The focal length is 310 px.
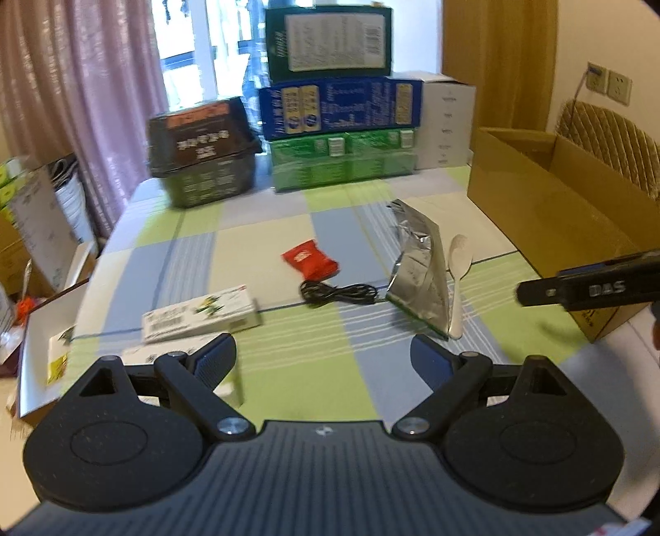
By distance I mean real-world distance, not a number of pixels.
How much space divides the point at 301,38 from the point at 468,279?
41.2 cm

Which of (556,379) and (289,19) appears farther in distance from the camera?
(289,19)

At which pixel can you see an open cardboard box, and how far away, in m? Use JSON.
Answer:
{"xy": [549, 215], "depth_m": 0.303}

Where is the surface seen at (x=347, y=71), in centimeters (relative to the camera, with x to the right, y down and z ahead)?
(3.7, -30.1, 41.6)

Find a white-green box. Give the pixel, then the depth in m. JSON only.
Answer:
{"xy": [202, 316], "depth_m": 0.294}

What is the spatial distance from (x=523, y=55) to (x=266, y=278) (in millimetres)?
952

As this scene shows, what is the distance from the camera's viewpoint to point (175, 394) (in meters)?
0.07

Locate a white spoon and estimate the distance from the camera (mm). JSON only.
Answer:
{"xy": [459, 272], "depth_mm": 359}

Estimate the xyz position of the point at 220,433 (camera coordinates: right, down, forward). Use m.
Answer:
(-0.022, 0.037, 0.057)

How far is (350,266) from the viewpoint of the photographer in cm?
37.8

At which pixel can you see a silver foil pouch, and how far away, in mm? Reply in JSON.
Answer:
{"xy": [419, 270], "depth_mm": 301}

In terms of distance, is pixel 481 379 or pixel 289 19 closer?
pixel 481 379

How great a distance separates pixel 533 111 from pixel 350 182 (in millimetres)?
764

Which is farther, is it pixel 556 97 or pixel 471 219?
pixel 556 97

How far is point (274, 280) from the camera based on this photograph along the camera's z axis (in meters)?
0.37

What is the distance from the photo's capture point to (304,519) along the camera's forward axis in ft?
0.12

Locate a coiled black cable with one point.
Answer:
[336, 294]

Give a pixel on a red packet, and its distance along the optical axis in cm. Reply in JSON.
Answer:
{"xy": [310, 261], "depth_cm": 36.1}

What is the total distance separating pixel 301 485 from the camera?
0.143 feet

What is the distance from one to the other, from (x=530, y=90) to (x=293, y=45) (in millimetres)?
804

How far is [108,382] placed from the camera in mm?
75

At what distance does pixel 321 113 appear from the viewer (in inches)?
17.86

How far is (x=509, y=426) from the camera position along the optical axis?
52mm
